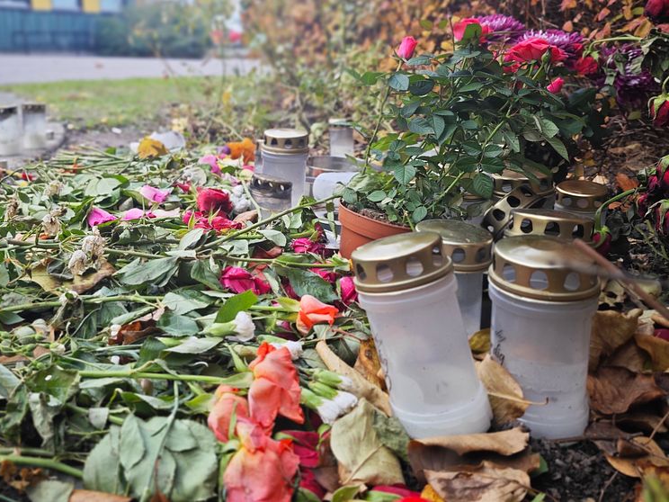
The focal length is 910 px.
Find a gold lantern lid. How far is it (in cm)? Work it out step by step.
Location: (543, 269)
Edges: (494, 258), (600, 283)
Apparent size = sqrt((600 - 494)**2 + (283 - 258)**2) = 109 px
Physical size ~ 6.8 cm
Depth = focal length * physical size / apparent size = 910 * 6.8 / 109 = 56.8 cm
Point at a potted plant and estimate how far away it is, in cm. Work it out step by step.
Location: (461, 126)
Edges: (339, 214), (580, 45)
Apparent size = sqrt((580 - 339)**2 + (214 - 45)**2) = 294 px
Physical size ~ 23.7 cm
Depth = focal length * physical size / apparent size = 910 * 23.7 / 294 = 73.4 cm
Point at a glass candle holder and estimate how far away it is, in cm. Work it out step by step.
Location: (420, 335)
Edges: (389, 237), (452, 434)
Apparent size = sqrt((452 - 389)**2 + (434 - 237)**2) = 207 px
Physical size ~ 13.0 cm
Depth = focal length * physical size / apparent size = 910 * 13.0 / 207 = 57.1 cm
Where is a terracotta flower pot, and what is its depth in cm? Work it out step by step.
Location: (362, 230)
Edges: (341, 231), (409, 228)
Apparent size = sqrt((409 - 341)**2 + (231 - 228)**2) = 68 px
Physical size ~ 5.6 cm
Depth = focal length * physical size / apparent size = 910 * 5.6 / 68 = 74.9 cm
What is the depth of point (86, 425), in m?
0.582
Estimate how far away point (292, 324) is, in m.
0.695
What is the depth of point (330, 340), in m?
0.671
